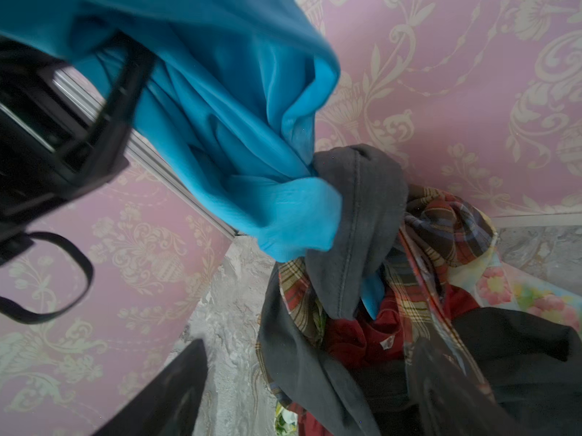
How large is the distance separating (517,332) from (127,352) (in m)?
0.840

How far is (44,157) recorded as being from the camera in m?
0.119

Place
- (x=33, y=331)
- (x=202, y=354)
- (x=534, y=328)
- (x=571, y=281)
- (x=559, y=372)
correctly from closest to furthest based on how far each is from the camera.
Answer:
(x=202, y=354)
(x=559, y=372)
(x=534, y=328)
(x=571, y=281)
(x=33, y=331)

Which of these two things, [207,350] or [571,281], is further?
[207,350]

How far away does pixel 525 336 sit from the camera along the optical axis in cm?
24.4

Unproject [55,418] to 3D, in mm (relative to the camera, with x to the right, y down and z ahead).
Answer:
(-524, 419, 594)

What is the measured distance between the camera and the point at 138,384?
707mm

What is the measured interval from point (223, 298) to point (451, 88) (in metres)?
0.667

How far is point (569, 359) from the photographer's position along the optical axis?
0.207 m

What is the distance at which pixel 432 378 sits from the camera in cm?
7.8

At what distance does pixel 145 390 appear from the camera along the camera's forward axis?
7.2cm

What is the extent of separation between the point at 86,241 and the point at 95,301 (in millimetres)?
142

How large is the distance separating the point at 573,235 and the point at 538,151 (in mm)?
125

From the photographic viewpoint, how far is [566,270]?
295 mm

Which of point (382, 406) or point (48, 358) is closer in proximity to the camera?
point (382, 406)

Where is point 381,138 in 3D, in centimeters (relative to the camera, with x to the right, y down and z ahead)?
(14.4, -11.8, 37.8)

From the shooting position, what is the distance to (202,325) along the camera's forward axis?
682 millimetres
